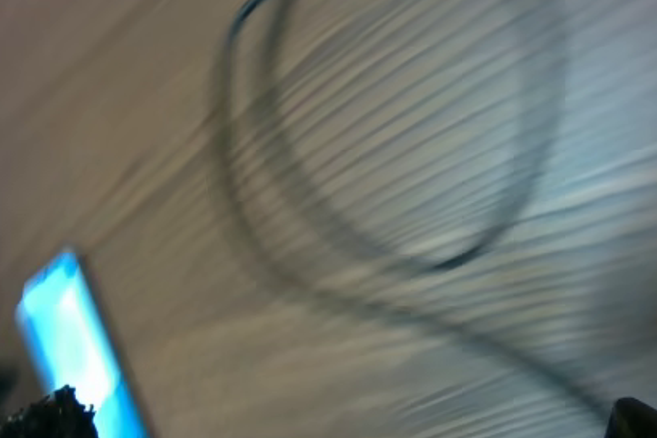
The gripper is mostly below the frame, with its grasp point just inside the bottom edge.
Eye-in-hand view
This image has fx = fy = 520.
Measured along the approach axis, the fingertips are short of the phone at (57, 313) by 24.5 cm.
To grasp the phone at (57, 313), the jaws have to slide left.
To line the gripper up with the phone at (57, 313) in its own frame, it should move 21.8 cm to the left and 14.1 cm down.
